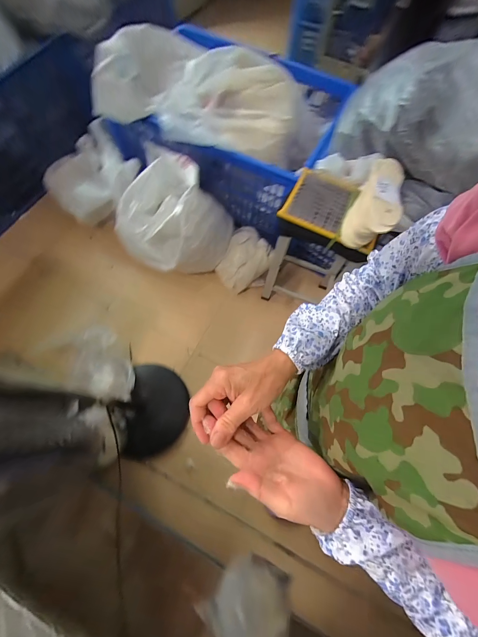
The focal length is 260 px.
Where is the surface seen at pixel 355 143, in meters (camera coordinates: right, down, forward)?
(0.456, -0.687, 1.014)

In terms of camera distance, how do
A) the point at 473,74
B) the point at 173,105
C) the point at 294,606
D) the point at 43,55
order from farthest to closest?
the point at 43,55 > the point at 173,105 > the point at 294,606 > the point at 473,74

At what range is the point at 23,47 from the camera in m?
1.161

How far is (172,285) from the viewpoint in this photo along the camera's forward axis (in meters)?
1.245

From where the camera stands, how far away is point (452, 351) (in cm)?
17.2

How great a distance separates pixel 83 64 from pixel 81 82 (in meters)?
0.076

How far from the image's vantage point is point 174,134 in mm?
1099

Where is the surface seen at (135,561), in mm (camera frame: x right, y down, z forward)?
(-319, 754, 800)

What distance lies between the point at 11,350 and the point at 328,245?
126.3cm

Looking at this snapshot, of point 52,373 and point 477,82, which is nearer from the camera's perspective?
point 477,82

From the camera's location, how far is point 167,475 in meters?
1.063

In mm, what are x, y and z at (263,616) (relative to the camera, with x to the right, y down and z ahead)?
(48, 591, 513)

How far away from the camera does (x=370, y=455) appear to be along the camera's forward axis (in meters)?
0.205

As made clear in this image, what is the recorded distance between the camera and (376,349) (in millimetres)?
229

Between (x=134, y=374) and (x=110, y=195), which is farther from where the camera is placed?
(x=110, y=195)

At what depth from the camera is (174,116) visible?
1.042 metres

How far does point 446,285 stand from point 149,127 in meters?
1.375

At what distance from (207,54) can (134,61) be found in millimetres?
371

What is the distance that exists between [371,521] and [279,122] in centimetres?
135.8

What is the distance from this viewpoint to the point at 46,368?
1100 mm

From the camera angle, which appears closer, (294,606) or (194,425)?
(194,425)

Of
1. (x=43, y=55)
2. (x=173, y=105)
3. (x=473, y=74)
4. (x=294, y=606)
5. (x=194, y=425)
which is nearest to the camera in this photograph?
(x=194, y=425)

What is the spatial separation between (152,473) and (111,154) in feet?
4.516
